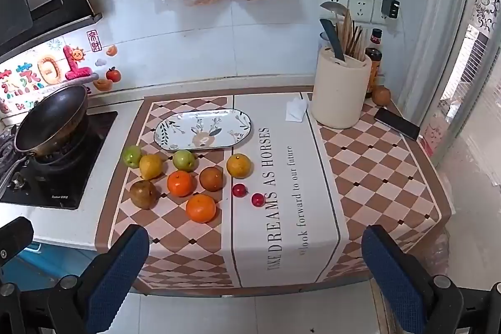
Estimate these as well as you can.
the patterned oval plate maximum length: 27.9 cm
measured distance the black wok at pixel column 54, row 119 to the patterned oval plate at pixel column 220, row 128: 60.5 cm
